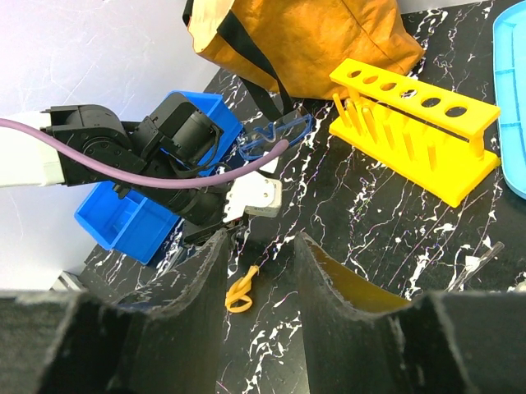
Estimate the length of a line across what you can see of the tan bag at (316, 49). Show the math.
True span ≈ 35.2 cm
Endpoints: (194, 49), (422, 49)
Apparent span = 422 - 194 = 228 px
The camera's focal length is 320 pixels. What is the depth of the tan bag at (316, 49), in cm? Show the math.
Distance from the camera = focal length * true span / apparent span = 320 * 35.2 / 228 = 49.4 cm
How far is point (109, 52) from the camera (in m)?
0.694
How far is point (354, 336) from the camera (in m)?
0.053
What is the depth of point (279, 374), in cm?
37.8
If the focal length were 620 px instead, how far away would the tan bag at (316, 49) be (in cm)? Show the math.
Distance from the camera = focal length * true span / apparent span = 620 * 35.2 / 228 = 95.7 cm
